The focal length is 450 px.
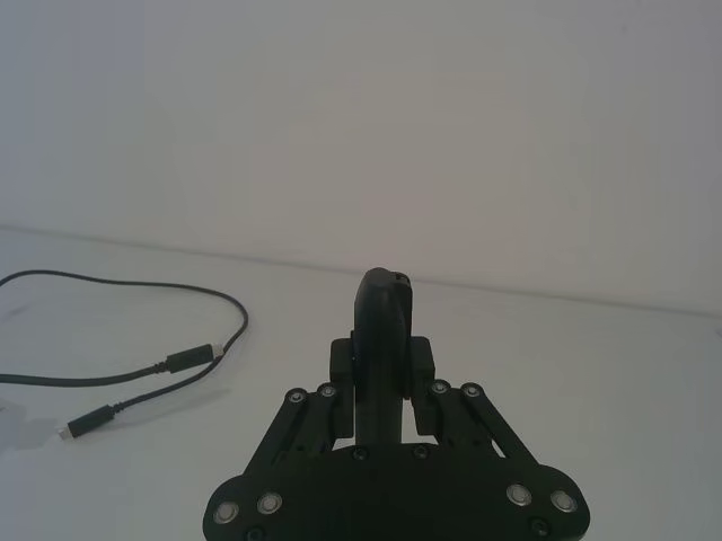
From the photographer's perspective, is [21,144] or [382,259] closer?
[382,259]

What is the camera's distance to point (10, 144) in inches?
26.58

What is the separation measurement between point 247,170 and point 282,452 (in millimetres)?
504

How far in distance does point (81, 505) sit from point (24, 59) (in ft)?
2.013

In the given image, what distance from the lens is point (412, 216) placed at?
1.772ft

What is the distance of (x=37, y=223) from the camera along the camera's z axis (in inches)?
29.02

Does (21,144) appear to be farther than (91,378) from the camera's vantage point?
Yes

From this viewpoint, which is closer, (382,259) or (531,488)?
(531,488)

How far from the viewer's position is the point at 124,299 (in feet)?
1.693

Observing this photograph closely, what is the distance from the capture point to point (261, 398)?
351 millimetres

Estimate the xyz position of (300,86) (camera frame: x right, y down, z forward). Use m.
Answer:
(-0.072, -0.211, 0.506)

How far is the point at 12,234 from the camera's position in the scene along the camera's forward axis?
699mm

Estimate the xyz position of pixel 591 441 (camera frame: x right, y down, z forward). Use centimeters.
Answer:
(16.5, 12.4, 31.8)

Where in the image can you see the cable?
(135, 284)

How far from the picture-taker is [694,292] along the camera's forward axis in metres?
0.487

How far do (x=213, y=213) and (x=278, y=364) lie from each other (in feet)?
1.037

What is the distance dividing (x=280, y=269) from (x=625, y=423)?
413 mm

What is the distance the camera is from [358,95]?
491 mm
